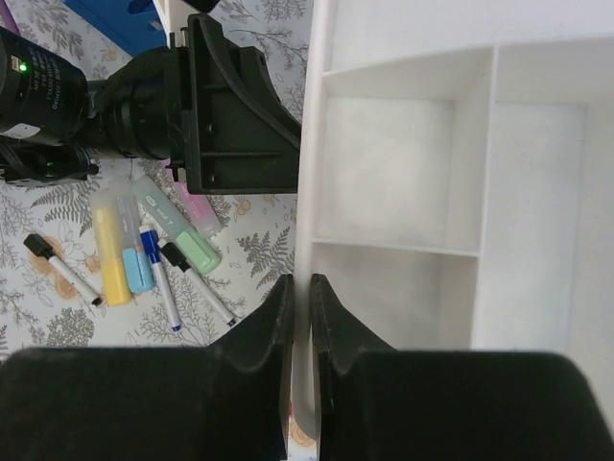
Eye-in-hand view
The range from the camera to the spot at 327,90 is 159 mm.
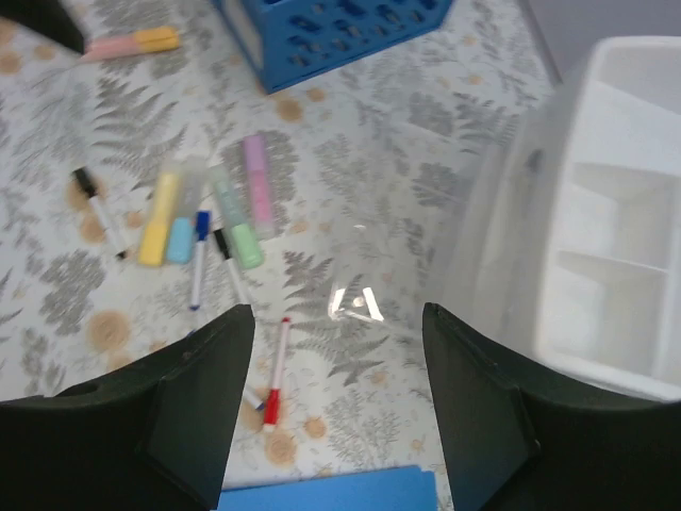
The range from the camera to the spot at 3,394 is 384 mm.
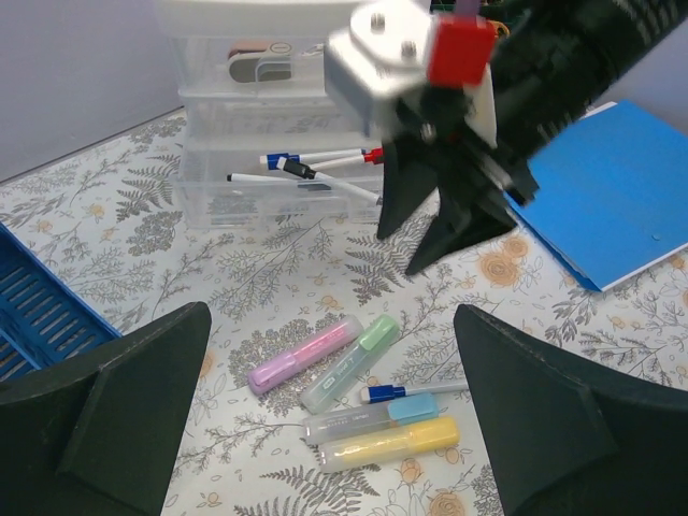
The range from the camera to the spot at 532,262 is 476 mm.
